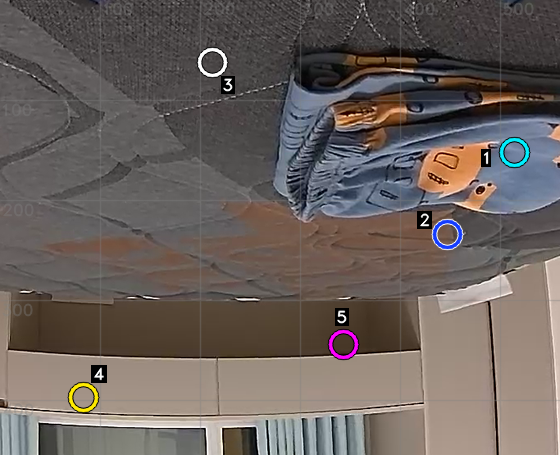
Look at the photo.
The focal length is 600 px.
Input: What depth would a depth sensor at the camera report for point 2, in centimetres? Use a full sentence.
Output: The camera is separated from point 2 by 74.7 cm.
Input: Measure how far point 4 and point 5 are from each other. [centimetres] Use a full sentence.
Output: Point 4 and point 5 sit about 95.2 cm from each other.
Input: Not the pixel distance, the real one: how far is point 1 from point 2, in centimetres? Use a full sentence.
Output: The actual distance between point 1 and point 2 is close to 38.1 cm.
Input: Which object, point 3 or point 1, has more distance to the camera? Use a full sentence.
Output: As for point 3 and point 1, the farther away is point 1.
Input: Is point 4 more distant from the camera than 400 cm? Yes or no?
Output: no
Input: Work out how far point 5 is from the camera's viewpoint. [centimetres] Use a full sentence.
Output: Measured from the camera, point 5 is 221.0 cm away.
